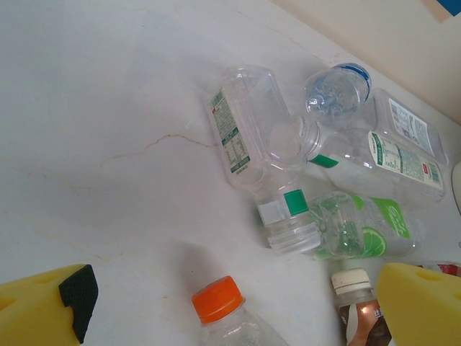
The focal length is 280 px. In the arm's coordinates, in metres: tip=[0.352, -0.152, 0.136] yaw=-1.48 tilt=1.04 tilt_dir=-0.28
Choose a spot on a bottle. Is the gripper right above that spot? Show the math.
Bottle: at (227, 324)
Spot straight below the gripper: (140, 300)
Gap right in the image ~ 0.047 m
Gap up in the image ~ -0.014 m
Image right, in the arm's axes = (cos(yaw), sin(yaw)) = (cos(-1.48), sin(-1.48)) = (0.091, -0.996)
Image up, in the arm's axes = (-sin(yaw), cos(yaw)) = (0.996, 0.091)
Move = gap right * image right + gap up * image up = 0.047 * (0.091, -0.996) + (-0.014) * (0.996, 0.091) = (-0.010, -0.048) m
Target = tip + move = (0.352, -0.152) + (-0.010, -0.048) = (0.342, -0.200) m
Length of the move = sqrt((-0.010)**2 + (-0.048)**2) = 0.049 m
Lined up (within 0.02 m)? 0.049 >= 0.02, so no
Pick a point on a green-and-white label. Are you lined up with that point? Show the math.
Green-and-white label: at (234, 148)
Spot straight below the gripper: (140, 300)
Gap right in the image ~ 0.053 m
Gap up in the image ~ 0.115 m
Image right, in the arm's axes = (cos(yaw), sin(yaw)) = (cos(-1.48), sin(-1.48)) = (0.091, -0.996)
Image up, in the arm's axes = (-sin(yaw), cos(yaw)) = (0.996, 0.091)
Move = gap right * image right + gap up * image up = 0.053 * (0.091, -0.996) + 0.115 * (0.996, 0.091) = (0.119, -0.042) m
Target = tip + move = (0.352, -0.152) + (0.119, -0.042) = (0.471, -0.194) m
Length of the move = sqrt(0.119**2 + (-0.042)**2) = 0.126 m
Lined up (within 0.02 m)? 0.126 >= 0.02, so no
